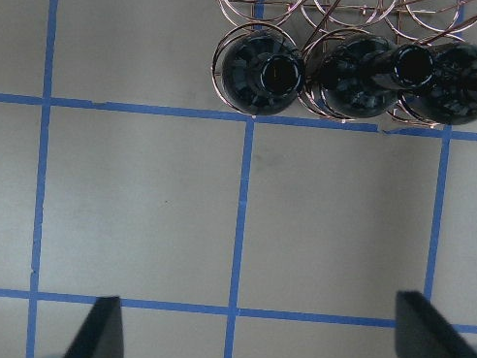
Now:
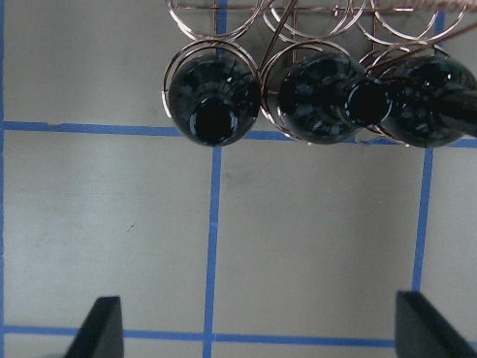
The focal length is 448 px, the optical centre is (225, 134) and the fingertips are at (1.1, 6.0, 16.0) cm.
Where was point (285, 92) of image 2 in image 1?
[326, 72]
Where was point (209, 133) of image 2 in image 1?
[275, 88]
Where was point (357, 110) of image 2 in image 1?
[405, 72]
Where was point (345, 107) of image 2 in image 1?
[394, 70]
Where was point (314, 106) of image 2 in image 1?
[357, 78]
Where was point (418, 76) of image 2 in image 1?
[446, 59]
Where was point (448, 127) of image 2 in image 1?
[476, 101]
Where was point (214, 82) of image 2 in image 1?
[267, 53]
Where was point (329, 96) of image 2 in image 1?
[371, 69]
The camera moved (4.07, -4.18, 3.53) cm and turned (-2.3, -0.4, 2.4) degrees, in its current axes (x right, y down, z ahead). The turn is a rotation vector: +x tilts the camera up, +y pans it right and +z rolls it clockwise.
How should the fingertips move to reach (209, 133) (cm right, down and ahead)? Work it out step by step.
In image 1: (275, 88)
Lens distortion: small
With the camera's turn undone = (275, 88) rotated by (2.3, 0.4, -2.4) degrees = (276, 68)
Shift in x = 276 - 209 = 67 px
Pixels from centre = 276 - 225 = 51 px
Depth = (focal length * move right - pixels from centre * move ahead) / shift = (448 * 4.07 - 51 * 3.53) / 67 = (1823.36 - 180.03) / 67 = 1643.33 / 67 = 24.5 cm
Right of the camera = (x - centre x) * depth / focal length = (209 - 225) * 24.5 / 448 = -0.9 cm
Down from the camera = (y - centre y) * depth / focal length = (133 - 134) * 24.5 / 448 = -0.1 cm
Offset = (right, down, depth) - fingertips = (-0.9, -0.1, 24.5) - (1.1, 6.0, 16.0) = (-2.0, -6.1, 8.5) cm
Would closing now pinch that exact spot? no
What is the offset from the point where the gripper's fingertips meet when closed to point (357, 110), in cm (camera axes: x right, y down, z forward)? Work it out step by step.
In image 1: (405, 72)
Lens distortion: small
With the camera's turn undone = (405, 72) rotated by (2.3, 0.4, -2.4) degrees = (407, 46)
Shift in y = 46 - 110 = -64 px
Pixels from centre = 46 - 134 = -88 px
Depth = (focal length * move down - pixels from centre * move ahead) / shift = (448 * (-4.18) - (-88) * 3.53) / (-64) = (-1872.64 - (-310.64)) / (-64) = -1562 / (-64) = 24.4 cm
Right of the camera = (x - centre x) * depth / focal length = (357 - 225) * 24.4 / 448 = 7.2 cm
Down from the camera = (y - centre y) * depth / focal length = (110 - 134) * 24.4 / 448 = -1.3 cm
Offset = (right, down, depth) - fingertips = (7.2, -1.3, 24.4) - (1.1, 6.0, 16.0) = (6.1, -7.3, 8.4) cm
Would closing now pinch that exact spot? no
